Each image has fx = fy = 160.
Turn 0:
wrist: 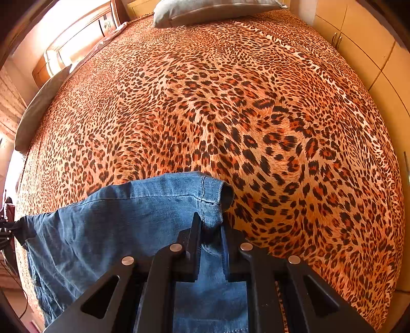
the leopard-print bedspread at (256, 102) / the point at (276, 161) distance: 9 centimetres.
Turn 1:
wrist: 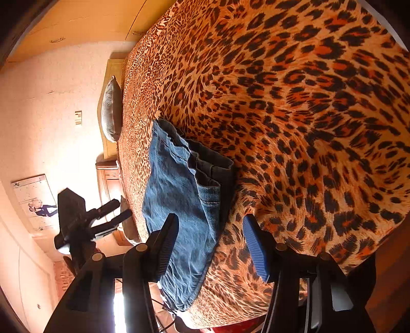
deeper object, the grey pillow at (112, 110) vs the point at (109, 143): The point at (109, 143).
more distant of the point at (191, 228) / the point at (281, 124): The point at (191, 228).
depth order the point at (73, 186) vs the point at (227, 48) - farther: The point at (73, 186).
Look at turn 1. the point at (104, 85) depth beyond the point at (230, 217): 95 centimetres.
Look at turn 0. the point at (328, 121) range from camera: 18 centimetres.
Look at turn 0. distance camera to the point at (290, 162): 17 centimetres.
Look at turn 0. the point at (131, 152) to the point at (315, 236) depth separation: 7 centimetres.
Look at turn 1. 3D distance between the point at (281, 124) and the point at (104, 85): 176 centimetres.
